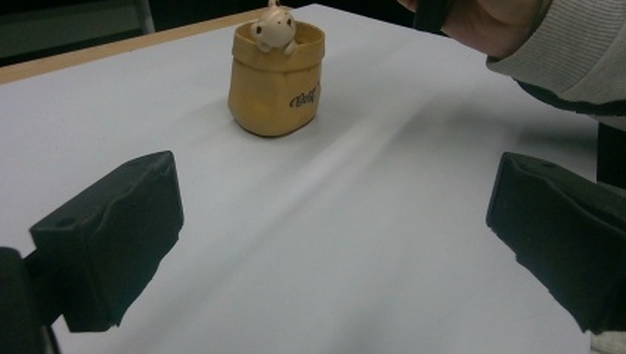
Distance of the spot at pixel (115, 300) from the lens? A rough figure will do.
Looking through the camera, the spot at pixel (115, 300) is about 6 cm away.
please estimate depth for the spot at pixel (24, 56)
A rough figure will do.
The spot at pixel (24, 56) appears at a camera distance of 143 cm.
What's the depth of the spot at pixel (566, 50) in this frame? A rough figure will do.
The z-distance from the camera to the spot at pixel (566, 50) is 24 cm.
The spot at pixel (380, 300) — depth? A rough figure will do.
The spot at pixel (380, 300) sits 17 cm from the camera.
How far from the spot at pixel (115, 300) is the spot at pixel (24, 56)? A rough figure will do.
From the spot at pixel (24, 56) to the spot at pixel (115, 300) it is 194 cm.
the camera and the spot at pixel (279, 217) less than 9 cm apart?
No.
